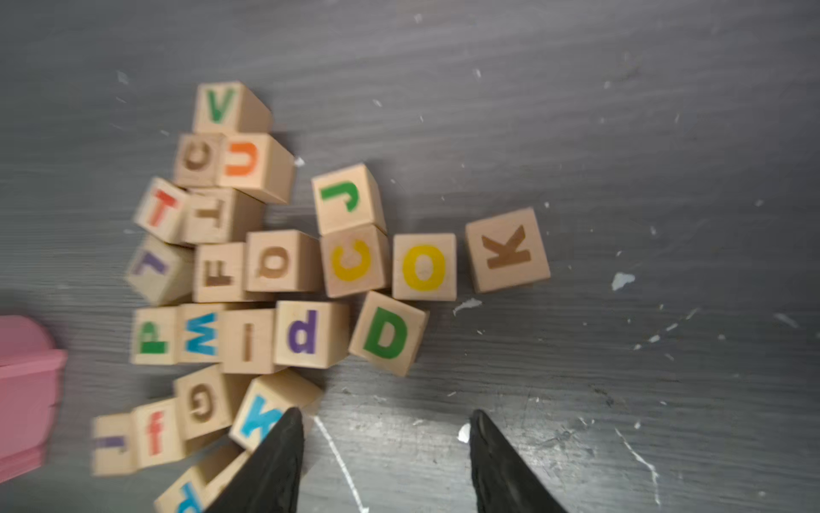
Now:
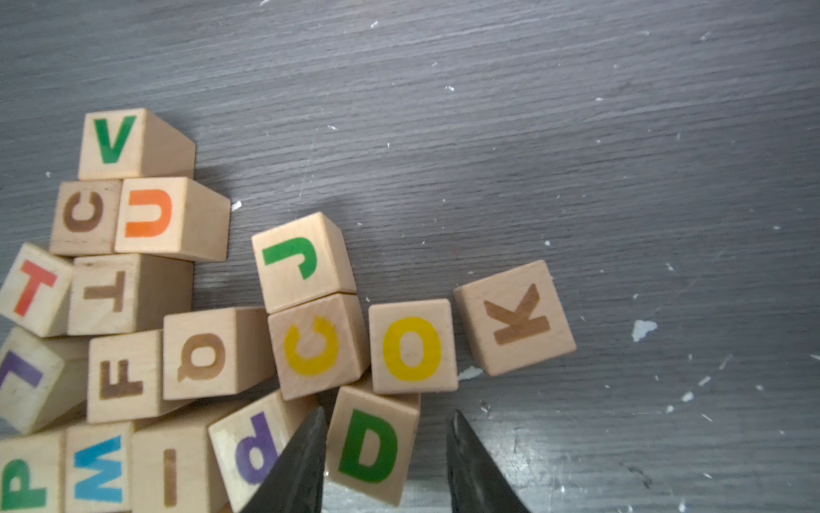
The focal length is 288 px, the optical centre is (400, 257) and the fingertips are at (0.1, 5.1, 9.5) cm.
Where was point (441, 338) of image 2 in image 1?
[447, 262]
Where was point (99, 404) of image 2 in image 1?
[202, 289]
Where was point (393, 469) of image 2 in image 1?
[402, 351]
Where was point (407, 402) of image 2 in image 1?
[418, 306]
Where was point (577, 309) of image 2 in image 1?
[565, 259]
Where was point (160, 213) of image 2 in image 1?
[249, 160]
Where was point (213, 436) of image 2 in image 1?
[278, 317]
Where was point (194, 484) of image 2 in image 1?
[263, 348]
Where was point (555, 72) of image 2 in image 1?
[570, 60]
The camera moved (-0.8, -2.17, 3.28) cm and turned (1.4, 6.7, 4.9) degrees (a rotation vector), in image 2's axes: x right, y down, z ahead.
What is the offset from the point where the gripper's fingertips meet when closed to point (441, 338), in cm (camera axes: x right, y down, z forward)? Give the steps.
Same point in image 1: (447, 262)
Lens distortion: small, but non-square pixels can throw off triangulation
Depth by eye ~ 9.5 cm
Right of the camera ~ 1.4 cm
Down from the camera ~ 2.5 cm
From the fingertips = (right, down, depth) - fingertips = (1.4, 2.5, 9.5) - (0.1, 5.1, 9.5) = (1.3, -2.6, 0.0) cm
Between the fingers? no
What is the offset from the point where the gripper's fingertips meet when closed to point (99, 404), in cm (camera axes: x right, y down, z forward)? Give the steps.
Same point in image 1: (202, 289)
Lens distortion: small, but non-square pixels can throw off triangulation
Depth by eye ~ 10.6 cm
Right of the camera ~ -11.2 cm
Down from the camera ~ 5.1 cm
From the fingertips = (right, down, depth) - fingertips = (-11.2, 5.1, 10.6) - (0.1, 5.1, 9.5) = (-11.3, 0.0, 1.1) cm
Between the fingers? no
